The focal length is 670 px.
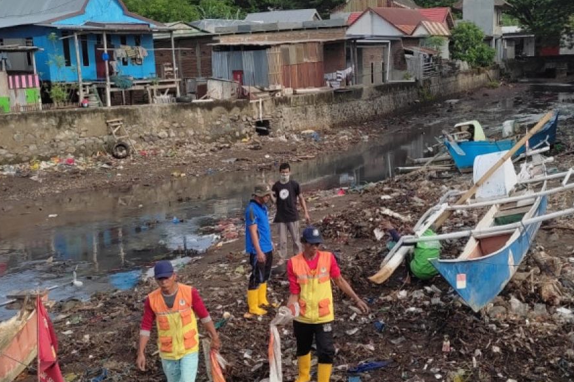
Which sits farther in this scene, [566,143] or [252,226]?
[566,143]

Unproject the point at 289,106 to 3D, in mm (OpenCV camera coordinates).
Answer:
(99, -3540, 27836)

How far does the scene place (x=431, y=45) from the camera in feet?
140

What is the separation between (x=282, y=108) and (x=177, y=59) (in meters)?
7.54

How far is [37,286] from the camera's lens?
442 inches

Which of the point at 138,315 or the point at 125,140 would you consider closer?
the point at 138,315

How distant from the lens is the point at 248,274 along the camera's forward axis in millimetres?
10110

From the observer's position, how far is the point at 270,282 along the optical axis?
30.9 feet

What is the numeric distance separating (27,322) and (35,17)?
22399mm

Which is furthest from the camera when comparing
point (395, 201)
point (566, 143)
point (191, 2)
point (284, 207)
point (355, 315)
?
point (191, 2)

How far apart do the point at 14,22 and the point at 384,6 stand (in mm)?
31684

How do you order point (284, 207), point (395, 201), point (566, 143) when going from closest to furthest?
point (284, 207), point (395, 201), point (566, 143)

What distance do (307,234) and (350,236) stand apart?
601cm

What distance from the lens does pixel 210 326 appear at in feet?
18.0

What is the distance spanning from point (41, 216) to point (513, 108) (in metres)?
27.2

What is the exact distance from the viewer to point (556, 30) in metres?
49.8

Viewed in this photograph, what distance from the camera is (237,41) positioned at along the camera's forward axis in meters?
31.2

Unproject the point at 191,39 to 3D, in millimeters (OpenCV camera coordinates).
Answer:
(-4517, -7155, 31697)

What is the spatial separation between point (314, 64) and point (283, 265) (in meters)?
23.4

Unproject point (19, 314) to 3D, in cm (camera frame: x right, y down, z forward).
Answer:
(-297, 137, 743)

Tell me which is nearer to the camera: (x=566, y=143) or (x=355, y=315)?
(x=355, y=315)

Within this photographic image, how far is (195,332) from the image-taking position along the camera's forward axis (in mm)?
5462

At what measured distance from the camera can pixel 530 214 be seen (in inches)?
352
